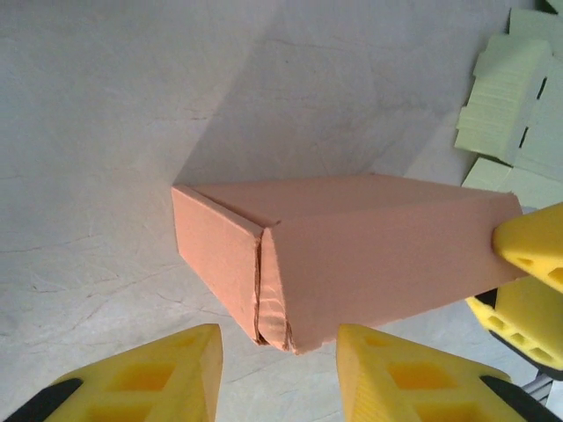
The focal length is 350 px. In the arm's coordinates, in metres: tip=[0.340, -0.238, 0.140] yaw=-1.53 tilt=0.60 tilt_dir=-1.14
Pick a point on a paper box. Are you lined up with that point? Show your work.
Paper box: pixel (305, 257)
Where the gripper would land if lowered straight down: (232, 299)
Offset right in the picture ≈ 0.018 m
Offset up in the picture ≈ 0.017 m
Picture right, in the arm's axes = (cos(yaw), sin(yaw)) = (cos(-1.53), sin(-1.53)) = (0.041, -0.999)
Picture up, in the arm's axes = (-sin(yaw), cos(yaw)) = (0.999, 0.041)
Move = offset right · picture right + offset up · picture up = 0.018 · (0.041, -0.999) + 0.017 · (0.999, 0.041) = (0.018, -0.017) m
Goal = tip + move = (0.340, -0.238) + (0.018, -0.017) = (0.358, -0.255) m
Length of the move = √(0.018² + (-0.017)²) = 0.025 m
Lined up (within 0.02 m)? 0.025 ≥ 0.02, so no
